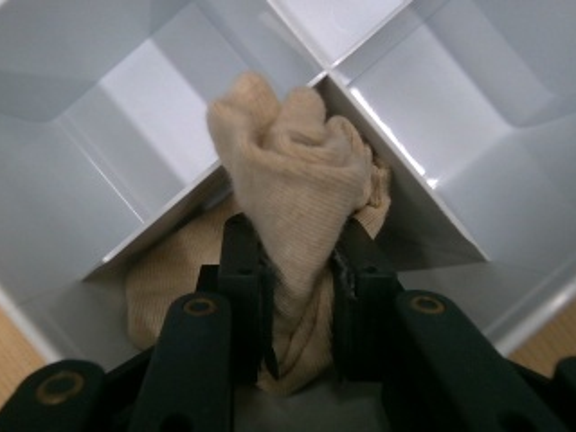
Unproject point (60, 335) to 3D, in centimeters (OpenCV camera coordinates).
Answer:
(-4.3, 2.3, 7.1)

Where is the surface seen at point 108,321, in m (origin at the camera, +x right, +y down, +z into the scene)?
(-0.038, 0.022, 0.079)

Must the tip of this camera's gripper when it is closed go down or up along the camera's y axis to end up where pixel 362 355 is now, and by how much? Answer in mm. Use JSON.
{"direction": "down", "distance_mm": 21}

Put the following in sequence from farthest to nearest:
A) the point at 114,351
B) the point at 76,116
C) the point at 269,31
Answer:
the point at 76,116 > the point at 269,31 > the point at 114,351

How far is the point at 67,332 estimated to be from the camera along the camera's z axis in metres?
0.07

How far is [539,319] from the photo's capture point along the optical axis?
7.4 cm

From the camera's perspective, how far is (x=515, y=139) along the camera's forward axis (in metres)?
0.15

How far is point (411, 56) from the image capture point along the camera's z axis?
0.15 m

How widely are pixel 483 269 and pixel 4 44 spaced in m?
0.13

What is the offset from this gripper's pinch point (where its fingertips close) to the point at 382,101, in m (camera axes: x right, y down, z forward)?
(0.036, -0.049, 0.036)

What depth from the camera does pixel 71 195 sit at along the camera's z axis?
0.11 meters

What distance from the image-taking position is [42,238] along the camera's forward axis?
86mm

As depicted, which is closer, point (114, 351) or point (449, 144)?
point (114, 351)

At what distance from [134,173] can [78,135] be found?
0.03 meters

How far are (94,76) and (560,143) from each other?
15.7 cm

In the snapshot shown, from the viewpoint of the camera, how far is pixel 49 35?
10.4cm

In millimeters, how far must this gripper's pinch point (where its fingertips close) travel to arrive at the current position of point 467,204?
73

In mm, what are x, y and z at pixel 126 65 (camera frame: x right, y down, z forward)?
(-60, -56, 140)

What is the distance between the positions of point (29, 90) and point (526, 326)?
14.4 cm

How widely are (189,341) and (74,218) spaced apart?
68 millimetres

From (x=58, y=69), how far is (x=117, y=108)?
0.03 meters

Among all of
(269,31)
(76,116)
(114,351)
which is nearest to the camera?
(114,351)

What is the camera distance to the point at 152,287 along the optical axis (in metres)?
0.09

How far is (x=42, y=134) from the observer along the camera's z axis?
126 millimetres

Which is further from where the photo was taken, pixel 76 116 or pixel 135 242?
pixel 76 116

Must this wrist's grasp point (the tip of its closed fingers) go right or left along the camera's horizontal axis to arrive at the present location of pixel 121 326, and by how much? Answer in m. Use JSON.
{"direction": "left", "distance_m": 0.033}

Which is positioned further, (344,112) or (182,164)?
(182,164)
